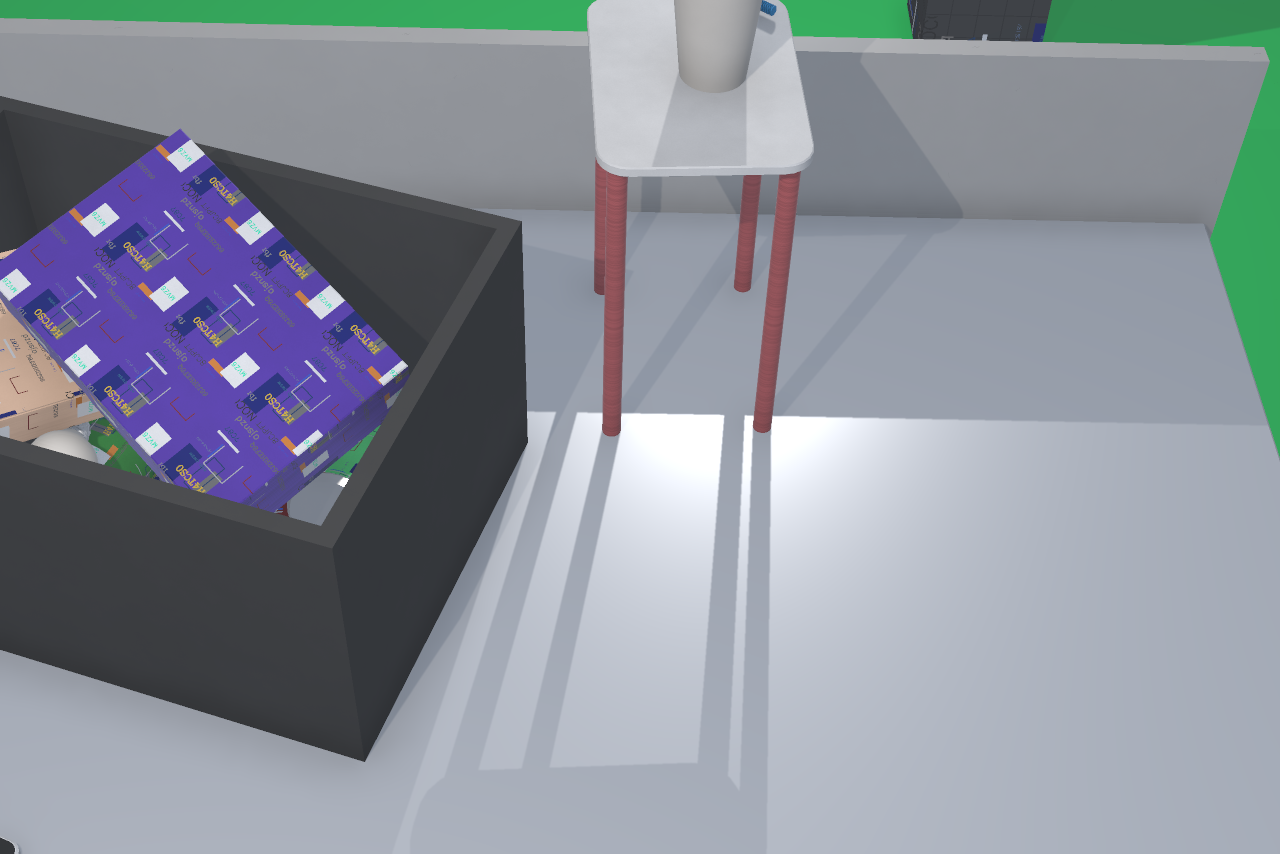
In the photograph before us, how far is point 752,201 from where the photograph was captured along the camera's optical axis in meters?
1.435

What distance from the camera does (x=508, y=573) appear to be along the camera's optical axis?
4.260 feet

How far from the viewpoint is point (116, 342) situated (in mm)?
1124

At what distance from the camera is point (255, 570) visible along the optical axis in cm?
107.0

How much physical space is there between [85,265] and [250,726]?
0.318 m

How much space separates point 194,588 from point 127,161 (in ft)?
1.152

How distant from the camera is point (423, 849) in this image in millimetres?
1147

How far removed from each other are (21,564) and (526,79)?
57.4 centimetres

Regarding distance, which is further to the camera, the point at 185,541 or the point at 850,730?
the point at 850,730

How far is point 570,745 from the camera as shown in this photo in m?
1.202

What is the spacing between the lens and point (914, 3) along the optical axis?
290.6cm

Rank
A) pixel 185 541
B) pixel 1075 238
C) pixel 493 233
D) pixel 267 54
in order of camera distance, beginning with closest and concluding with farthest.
pixel 185 541 → pixel 493 233 → pixel 267 54 → pixel 1075 238

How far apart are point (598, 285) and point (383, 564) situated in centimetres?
43.8

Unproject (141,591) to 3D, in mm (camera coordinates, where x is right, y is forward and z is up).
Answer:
(-308, 1128, -102)

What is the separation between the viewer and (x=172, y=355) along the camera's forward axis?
3.687ft

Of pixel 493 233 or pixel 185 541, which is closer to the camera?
pixel 185 541

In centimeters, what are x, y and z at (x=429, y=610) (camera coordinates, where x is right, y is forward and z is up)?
(-14.4, 124.5, -12.5)
